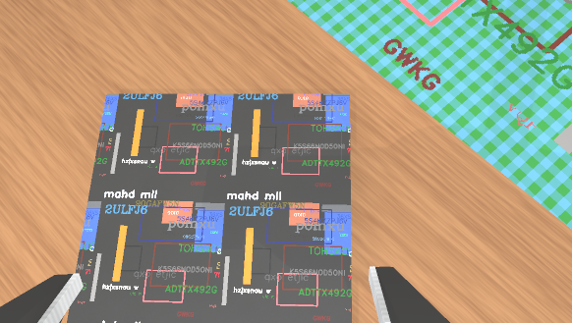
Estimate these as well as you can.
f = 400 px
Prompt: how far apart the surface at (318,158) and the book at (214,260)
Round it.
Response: 0.08 m.

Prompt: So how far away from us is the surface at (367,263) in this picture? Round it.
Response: 0.21 m.

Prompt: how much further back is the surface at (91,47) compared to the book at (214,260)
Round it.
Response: 0.06 m.

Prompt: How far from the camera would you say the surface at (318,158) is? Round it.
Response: 0.22 m.

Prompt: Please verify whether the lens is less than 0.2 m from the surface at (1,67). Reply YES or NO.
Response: NO.

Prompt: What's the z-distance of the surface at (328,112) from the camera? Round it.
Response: 0.23 m.

